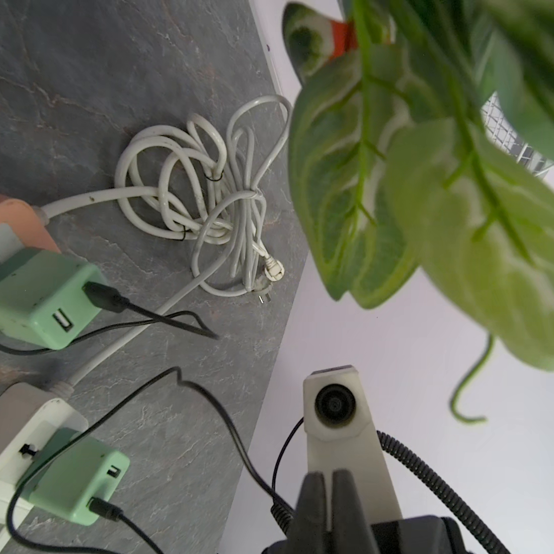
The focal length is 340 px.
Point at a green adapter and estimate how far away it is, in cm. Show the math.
Position in the image: (30, 300)
Opposite edges: (20, 339), (47, 250)
Size in pixels = √((47 − 20)² + (339 − 250)²) = 93 px
Actual size ≈ 4.4 cm
Distance from the camera = focal length × actual size / size in pixels = 340 × 4.4 / 93 = 16.1 cm
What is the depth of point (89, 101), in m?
0.23
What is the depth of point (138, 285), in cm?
30.5
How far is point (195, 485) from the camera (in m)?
0.49
